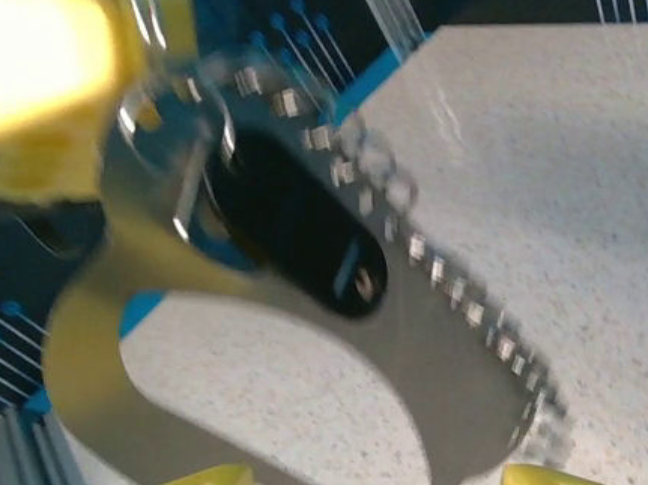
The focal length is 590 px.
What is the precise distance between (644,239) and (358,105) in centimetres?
48.1

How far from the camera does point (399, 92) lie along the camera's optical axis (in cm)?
76.4

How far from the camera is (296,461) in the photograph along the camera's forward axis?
1.444 feet

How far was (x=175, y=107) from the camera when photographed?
115 mm

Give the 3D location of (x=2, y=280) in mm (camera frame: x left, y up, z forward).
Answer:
(365, -44, 692)

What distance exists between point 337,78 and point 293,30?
94 mm

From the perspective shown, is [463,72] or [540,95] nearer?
[540,95]

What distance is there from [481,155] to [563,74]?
13.0 cm

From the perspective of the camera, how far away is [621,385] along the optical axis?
0.347 meters

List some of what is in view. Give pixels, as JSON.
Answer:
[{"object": "black-headed key", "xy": [313, 248]}, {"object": "keyring", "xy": [80, 361]}]

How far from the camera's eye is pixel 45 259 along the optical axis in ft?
2.336

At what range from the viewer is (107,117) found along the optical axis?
4.46 inches

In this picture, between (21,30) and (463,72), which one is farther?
(463,72)

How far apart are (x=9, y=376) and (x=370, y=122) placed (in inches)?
21.12

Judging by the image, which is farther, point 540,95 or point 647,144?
point 540,95

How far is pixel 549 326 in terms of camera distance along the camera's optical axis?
405mm

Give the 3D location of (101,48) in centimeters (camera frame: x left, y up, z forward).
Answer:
(3.7, 3.3, 10.4)

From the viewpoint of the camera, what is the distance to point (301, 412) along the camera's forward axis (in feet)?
1.548
